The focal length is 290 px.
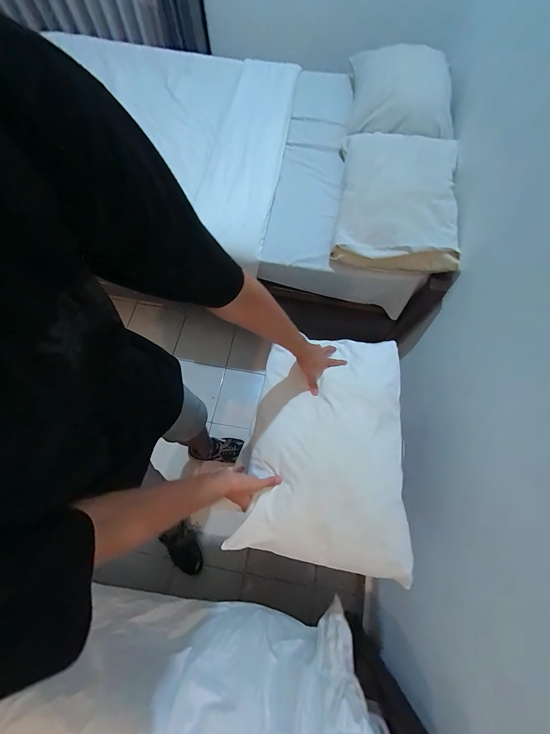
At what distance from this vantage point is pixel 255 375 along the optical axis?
1550 mm

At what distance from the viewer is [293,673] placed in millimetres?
701

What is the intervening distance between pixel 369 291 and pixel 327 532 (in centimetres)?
83.6

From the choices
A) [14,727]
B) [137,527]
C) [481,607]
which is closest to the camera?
[137,527]

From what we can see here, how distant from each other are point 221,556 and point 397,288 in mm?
1370

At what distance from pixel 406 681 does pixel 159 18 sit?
2976 mm

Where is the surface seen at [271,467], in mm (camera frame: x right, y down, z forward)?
(-7, 241, 700)

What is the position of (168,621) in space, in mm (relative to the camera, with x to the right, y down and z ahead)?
(-305, 727, 839)

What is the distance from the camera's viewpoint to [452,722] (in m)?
0.632

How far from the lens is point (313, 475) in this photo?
66.2 cm

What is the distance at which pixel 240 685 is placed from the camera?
2.196 ft

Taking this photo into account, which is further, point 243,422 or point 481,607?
point 243,422

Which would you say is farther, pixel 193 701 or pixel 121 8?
pixel 121 8

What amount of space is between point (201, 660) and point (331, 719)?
0.323m

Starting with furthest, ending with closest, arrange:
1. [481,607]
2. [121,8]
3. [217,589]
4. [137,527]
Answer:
[121,8], [217,589], [481,607], [137,527]

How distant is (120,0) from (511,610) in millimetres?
3082

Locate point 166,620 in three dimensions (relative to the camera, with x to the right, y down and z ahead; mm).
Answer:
(-310, 728, 843)

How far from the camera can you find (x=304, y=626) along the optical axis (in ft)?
2.847

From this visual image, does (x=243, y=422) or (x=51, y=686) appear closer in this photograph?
(x=51, y=686)

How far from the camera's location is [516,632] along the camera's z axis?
67.5 centimetres

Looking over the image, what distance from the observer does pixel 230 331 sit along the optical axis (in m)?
1.806

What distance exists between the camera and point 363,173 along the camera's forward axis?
1040 mm

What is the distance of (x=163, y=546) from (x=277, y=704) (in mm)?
819
